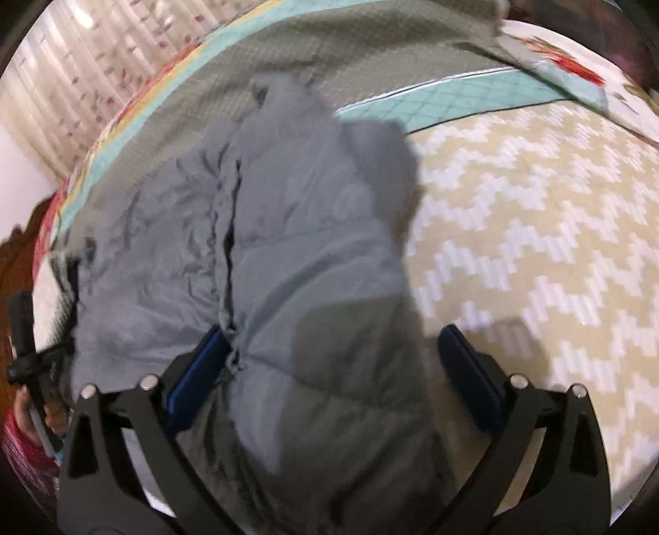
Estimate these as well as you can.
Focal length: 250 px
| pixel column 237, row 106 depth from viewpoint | 30 centimeters |
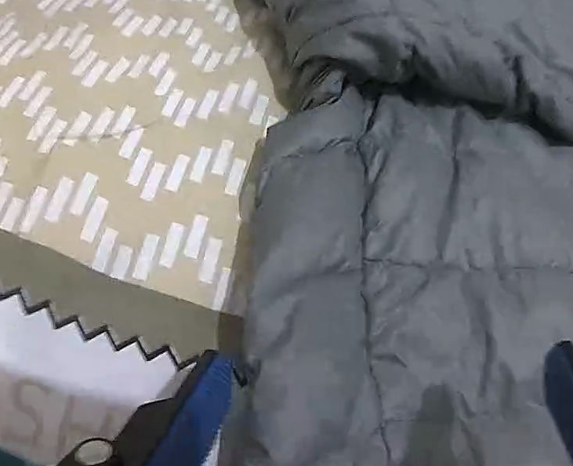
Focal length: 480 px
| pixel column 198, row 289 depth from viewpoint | 16 centimeters |
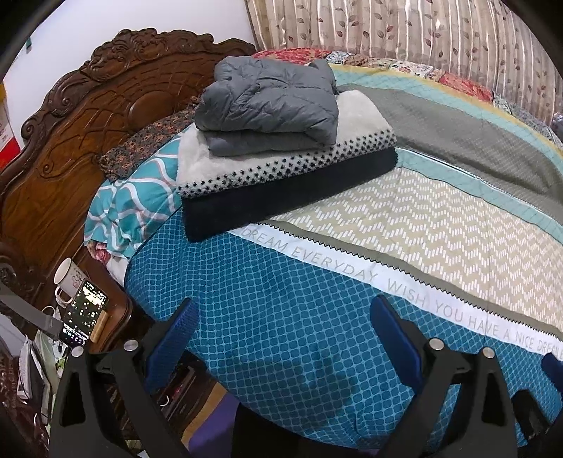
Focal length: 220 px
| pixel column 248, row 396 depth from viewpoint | 22 centimeters |
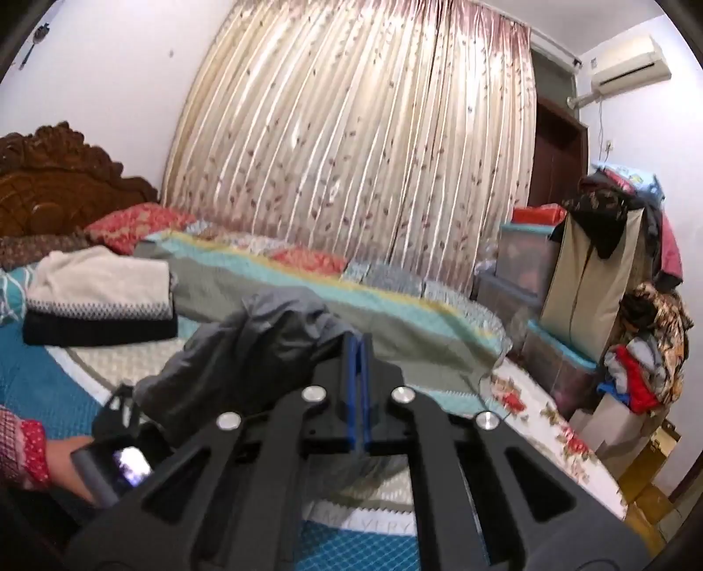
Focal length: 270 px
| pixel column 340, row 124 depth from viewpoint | 128 centimeters |
